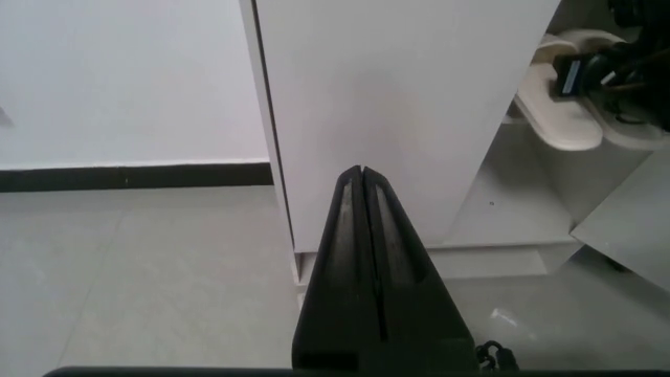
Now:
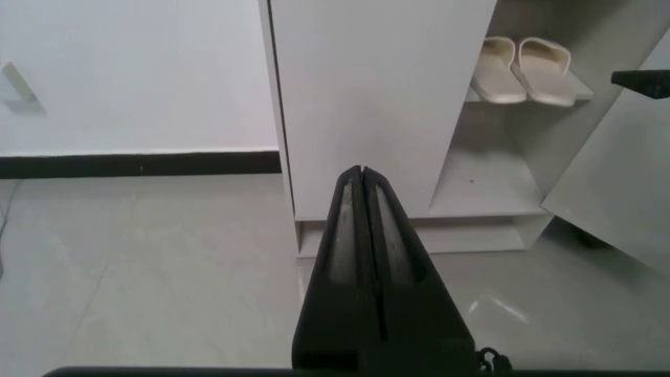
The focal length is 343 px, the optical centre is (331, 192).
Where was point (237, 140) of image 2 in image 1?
[229, 152]
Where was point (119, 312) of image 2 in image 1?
[100, 349]
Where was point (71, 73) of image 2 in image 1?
[37, 81]
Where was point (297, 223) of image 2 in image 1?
[297, 254]
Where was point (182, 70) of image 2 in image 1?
[164, 77]
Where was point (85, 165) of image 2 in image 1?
[63, 178]
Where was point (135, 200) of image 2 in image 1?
[119, 217]
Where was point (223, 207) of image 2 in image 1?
[215, 226]
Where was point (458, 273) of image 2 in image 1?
[473, 304]
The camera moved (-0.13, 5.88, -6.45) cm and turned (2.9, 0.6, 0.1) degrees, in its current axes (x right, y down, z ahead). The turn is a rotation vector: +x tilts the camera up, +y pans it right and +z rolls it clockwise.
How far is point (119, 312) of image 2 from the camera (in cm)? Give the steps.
Same point in image 1: (100, 349)
Lens distortion: small
Without the rotation = (100, 349) rotated by (-2.9, -0.6, -0.1) degrees = (89, 372)
Parallax in y = 372 - 312 = 60 px
Pixels from centre = 372 - 192 = 180 px
Depth = (focal length * move down - pixels from centre * move ahead) / parallax = (343 * 5.88 - 180 * (-6.45)) / 60 = (2016.84 - (-1161)) / 60 = 3177.84 / 60 = 53.0 cm
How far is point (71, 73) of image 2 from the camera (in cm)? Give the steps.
Same point in image 1: (37, 81)
Lens distortion: small
Without the rotation = (37, 81) rotated by (-2.9, -0.6, -0.1) degrees = (35, 99)
Parallax in x = 35 - 71 = -36 px
Pixels from centre = 35 - 331 = -296 px
Depth = (focal length * move right - pixels from centre * move ahead) / parallax = (343 * (-0.13) - (-296) * (-6.45)) / (-36) = (-44.59 - 1909.2) / (-36) = -1953.79 / (-36) = 54.3 cm
